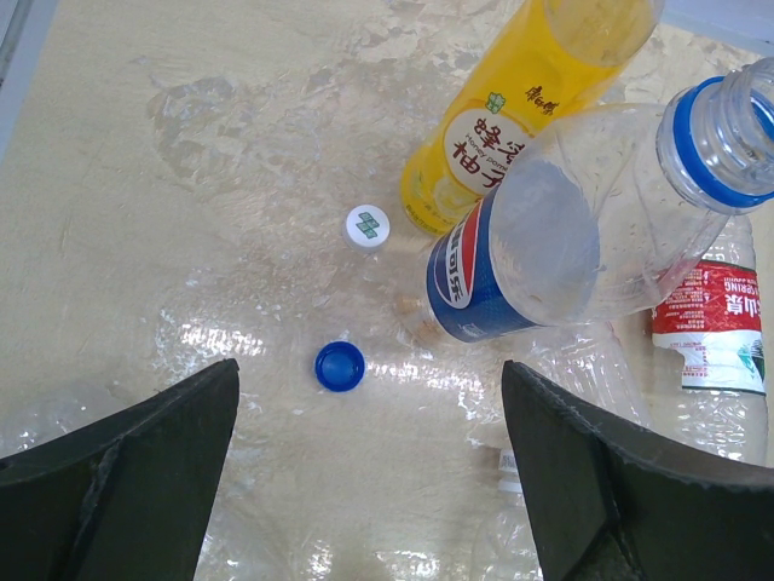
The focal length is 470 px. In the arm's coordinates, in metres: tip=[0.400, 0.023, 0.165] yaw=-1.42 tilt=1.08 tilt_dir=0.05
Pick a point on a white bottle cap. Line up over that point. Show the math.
White bottle cap: at (367, 226)
Where the gripper would land: (333, 388)
Offset right in the image: about 0.018 m
Offset up in the image: about 0.101 m
Image right, in the arm's axes = (cos(yaw), sin(yaw)) = (cos(-1.42), sin(-1.42)) = (0.150, -0.989)
Image up, in the arm's axes = (-sin(yaw), cos(yaw)) = (0.989, 0.150)
Move = offset right * image right + offset up * image up = 0.018 * (0.150, -0.989) + 0.101 * (0.989, 0.150) = (0.103, -0.003) m
Target = tip + move = (0.400, 0.023) + (0.103, -0.003) = (0.503, 0.020) m
Distance to move = sqrt(0.103^2 + (-0.003)^2) = 0.103 m
Lined up before moving (within 0.02 m)? 0.103 >= 0.02, so no
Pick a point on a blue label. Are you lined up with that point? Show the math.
Blue label: at (468, 303)
Where the gripper would land: (333, 388)
Offset right in the image: about 0.050 m
Offset up in the image: about 0.033 m
Image right, in the arm's axes = (cos(yaw), sin(yaw)) = (cos(-1.42), sin(-1.42)) = (0.150, -0.989)
Image up, in the arm's axes = (-sin(yaw), cos(yaw)) = (0.989, 0.150)
Move = offset right * image right + offset up * image up = 0.050 * (0.150, -0.989) + 0.033 * (0.989, 0.150) = (0.040, -0.044) m
Target = tip + move = (0.400, 0.023) + (0.040, -0.044) = (0.440, -0.021) m
Distance to move = sqrt(0.040^2 + (-0.044)^2) = 0.059 m
Lined up (within 0.02 m)? 0.059 >= 0.02, so no
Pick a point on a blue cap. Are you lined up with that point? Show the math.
Blue cap: at (340, 363)
Where the gripper would land: (333, 388)
Offset right in the image: about 0.004 m
Offset up in the image: about 0.016 m
Image right, in the arm's axes = (cos(yaw), sin(yaw)) = (cos(-1.42), sin(-1.42)) = (0.150, -0.989)
Image up, in the arm's axes = (-sin(yaw), cos(yaw)) = (0.989, 0.150)
Move = offset right * image right + offset up * image up = 0.004 * (0.150, -0.989) + 0.016 * (0.989, 0.150) = (0.016, -0.002) m
Target = tip + move = (0.400, 0.023) + (0.016, -0.002) = (0.416, 0.021) m
Distance to move = sqrt(0.016^2 + (-0.002)^2) = 0.016 m
Lined up (within 0.02 m)? 0.016 < 0.02, so yes
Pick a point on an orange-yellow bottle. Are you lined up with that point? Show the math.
Orange-yellow bottle: at (560, 51)
Where the gripper would land: (333, 388)
Offset right in the image: about 0.063 m
Offset up in the image: about 0.110 m
Image right, in the arm's axes = (cos(yaw), sin(yaw)) = (cos(-1.42), sin(-1.42)) = (0.150, -0.989)
Image up, in the arm's axes = (-sin(yaw), cos(yaw)) = (0.989, 0.150)
Move = offset right * image right + offset up * image up = 0.063 * (0.150, -0.989) + 0.110 * (0.989, 0.150) = (0.118, -0.046) m
Target = tip + move = (0.400, 0.023) + (0.118, -0.046) = (0.518, -0.023) m
Distance to move = sqrt(0.118^2 + (-0.046)^2) = 0.127 m
Lined up (within 0.02 m)? 0.127 >= 0.02, so no
